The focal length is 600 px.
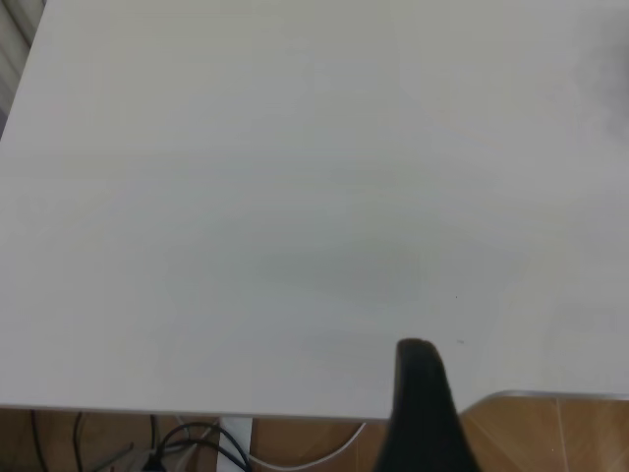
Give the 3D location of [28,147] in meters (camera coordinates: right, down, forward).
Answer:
(-0.280, -0.092, 0.581)

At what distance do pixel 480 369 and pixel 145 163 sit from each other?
1.148ft

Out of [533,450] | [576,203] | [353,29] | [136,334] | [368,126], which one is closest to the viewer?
[136,334]

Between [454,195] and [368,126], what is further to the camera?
[368,126]

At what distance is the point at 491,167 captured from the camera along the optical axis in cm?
55.3

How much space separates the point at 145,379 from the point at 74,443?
0.966 m

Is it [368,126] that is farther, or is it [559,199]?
[368,126]

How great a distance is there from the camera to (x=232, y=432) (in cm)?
128.8

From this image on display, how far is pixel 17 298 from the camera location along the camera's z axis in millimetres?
513

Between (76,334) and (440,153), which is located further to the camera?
(440,153)

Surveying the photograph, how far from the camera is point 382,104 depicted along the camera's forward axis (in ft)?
1.930

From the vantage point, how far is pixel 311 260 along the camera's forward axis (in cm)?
51.9

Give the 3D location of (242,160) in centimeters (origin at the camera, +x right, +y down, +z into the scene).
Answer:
(-7.4, -7.8, 56.6)

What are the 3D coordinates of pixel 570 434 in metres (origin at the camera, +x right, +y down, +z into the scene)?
(0.515, 0.395, 1.256)

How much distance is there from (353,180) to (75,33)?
1.127ft

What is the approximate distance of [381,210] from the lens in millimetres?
538

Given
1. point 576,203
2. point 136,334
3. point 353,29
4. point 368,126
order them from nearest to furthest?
1. point 136,334
2. point 576,203
3. point 368,126
4. point 353,29

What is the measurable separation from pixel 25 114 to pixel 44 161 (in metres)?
0.063

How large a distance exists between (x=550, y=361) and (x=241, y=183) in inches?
11.97

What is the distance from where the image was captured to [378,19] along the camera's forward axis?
2.084ft

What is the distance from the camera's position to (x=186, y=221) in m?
0.539

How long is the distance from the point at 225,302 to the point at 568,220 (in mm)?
304

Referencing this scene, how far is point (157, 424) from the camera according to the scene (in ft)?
4.299
